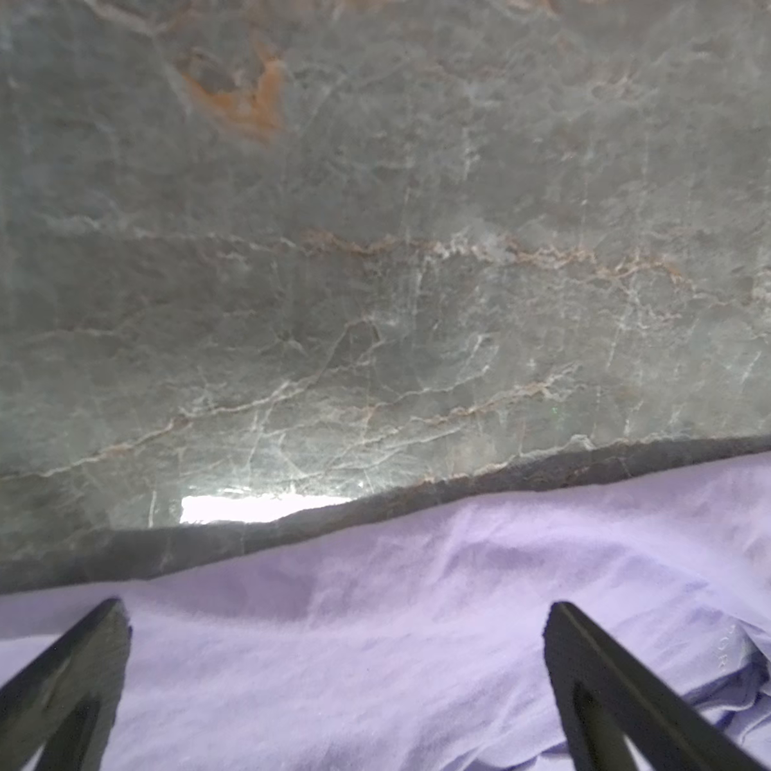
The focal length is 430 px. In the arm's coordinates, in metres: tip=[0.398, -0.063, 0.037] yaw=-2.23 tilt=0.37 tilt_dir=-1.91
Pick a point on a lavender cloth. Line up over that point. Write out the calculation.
Lavender cloth: at (371, 635)
Where the gripper would land: (297, 546)
Gap right in the picture ≈ 0.022 m
Gap up in the picture ≈ -0.036 m
Picture right, in the arm's axes = (cos(yaw), sin(yaw)) = (cos(-2.23), sin(-2.23)) = (-0.612, -0.790)
Picture up, in the arm's axes = (-sin(yaw), cos(yaw)) = (0.790, -0.612)
Move = gap right · picture right + gap up · picture up = 0.022 · (-0.612, -0.790) + (-0.036) · (0.790, -0.612) = (-0.042, 0.005) m
Goal = tip + move = (0.398, -0.063) + (-0.042, 0.005) = (0.356, -0.058) m
Length of the move = √((-0.042)² + 0.005²) = 0.042 m
Lined up to begin with (within 0.02 m)? 0.042 ≥ 0.02, so no
